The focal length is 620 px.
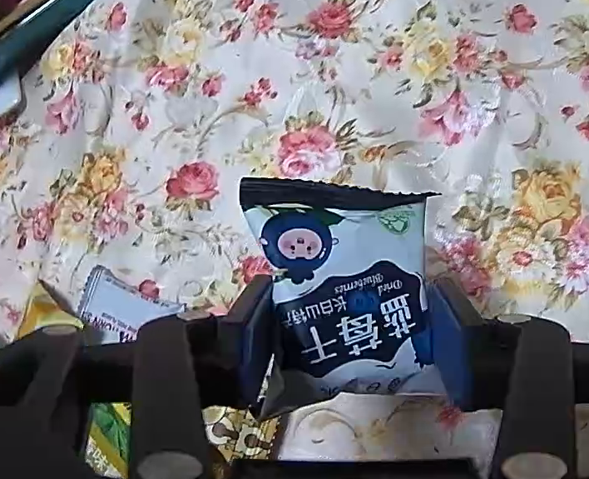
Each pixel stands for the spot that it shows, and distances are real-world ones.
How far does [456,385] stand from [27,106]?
0.32 metres

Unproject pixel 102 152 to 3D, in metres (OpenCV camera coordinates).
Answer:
(-0.100, -0.042, 0.309)

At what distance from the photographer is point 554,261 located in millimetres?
212

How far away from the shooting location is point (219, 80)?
0.968 ft

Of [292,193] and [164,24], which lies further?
[164,24]

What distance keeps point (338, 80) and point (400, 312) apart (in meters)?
0.17

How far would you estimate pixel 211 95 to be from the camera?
29.4 centimetres

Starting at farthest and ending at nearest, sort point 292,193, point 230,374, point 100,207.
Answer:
1. point 100,207
2. point 292,193
3. point 230,374

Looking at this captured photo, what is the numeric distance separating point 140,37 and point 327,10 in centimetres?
10.2

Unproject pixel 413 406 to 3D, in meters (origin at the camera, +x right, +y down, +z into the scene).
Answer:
(0.041, 0.061, 0.214)

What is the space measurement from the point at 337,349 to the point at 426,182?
126 millimetres

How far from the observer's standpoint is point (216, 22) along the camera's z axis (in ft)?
1.00

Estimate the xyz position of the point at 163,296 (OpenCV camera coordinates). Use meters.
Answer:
(-0.057, 0.025, 0.267)

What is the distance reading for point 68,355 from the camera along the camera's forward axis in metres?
0.09

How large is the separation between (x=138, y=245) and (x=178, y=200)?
0.03 metres

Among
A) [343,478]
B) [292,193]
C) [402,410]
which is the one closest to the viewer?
[343,478]

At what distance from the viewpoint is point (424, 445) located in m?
0.21

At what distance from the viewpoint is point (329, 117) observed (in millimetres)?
268

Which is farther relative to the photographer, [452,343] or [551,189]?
[551,189]

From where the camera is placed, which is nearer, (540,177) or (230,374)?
(230,374)

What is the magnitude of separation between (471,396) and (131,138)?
24.7 cm

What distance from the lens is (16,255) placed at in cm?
31.0

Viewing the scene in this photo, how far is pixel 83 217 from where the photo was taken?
11.85 inches
